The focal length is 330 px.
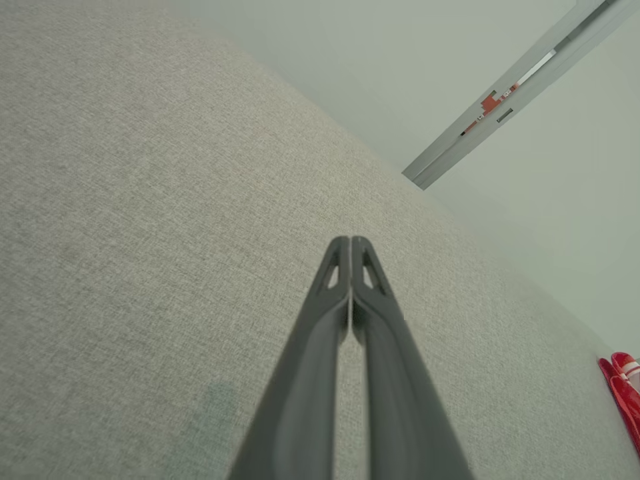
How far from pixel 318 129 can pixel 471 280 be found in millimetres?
248

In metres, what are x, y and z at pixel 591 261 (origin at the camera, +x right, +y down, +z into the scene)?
(0.717, 0.056, 0.799)

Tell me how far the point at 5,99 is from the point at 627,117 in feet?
2.94

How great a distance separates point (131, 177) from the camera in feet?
0.66

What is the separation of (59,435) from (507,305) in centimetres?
41.7

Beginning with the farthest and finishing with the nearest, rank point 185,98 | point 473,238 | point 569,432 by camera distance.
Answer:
point 473,238 → point 569,432 → point 185,98

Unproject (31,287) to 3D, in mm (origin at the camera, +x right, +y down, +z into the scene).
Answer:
(-128, 21, 148)

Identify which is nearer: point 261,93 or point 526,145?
point 261,93

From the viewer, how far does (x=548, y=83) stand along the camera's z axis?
1.891ft

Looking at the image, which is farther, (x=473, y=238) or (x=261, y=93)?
(x=473, y=238)

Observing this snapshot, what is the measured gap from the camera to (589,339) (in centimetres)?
52.1

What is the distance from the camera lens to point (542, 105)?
60.2cm

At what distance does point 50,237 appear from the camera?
6.36 inches

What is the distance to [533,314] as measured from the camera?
415 mm

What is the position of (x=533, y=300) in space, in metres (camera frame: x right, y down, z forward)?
(0.313, 0.088, 0.452)

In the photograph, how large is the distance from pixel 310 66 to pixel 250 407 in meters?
0.66

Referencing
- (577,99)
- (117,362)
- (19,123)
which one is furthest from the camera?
(577,99)

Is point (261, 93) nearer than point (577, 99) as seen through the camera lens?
Yes

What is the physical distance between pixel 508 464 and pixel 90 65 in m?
0.44

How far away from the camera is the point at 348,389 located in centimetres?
20.1

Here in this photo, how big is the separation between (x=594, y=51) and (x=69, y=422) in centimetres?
82.6

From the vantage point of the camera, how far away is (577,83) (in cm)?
56.5

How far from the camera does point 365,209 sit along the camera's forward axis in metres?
0.32
